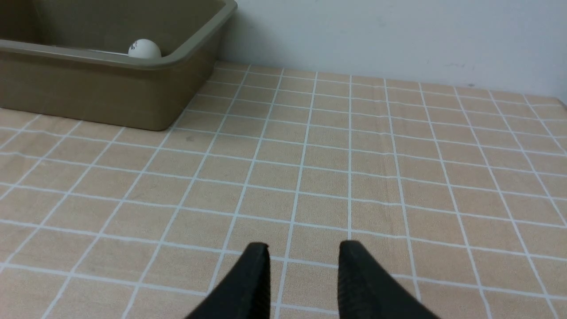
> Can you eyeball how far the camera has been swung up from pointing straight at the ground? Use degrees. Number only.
54
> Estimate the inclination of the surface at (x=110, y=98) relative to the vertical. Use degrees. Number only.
17
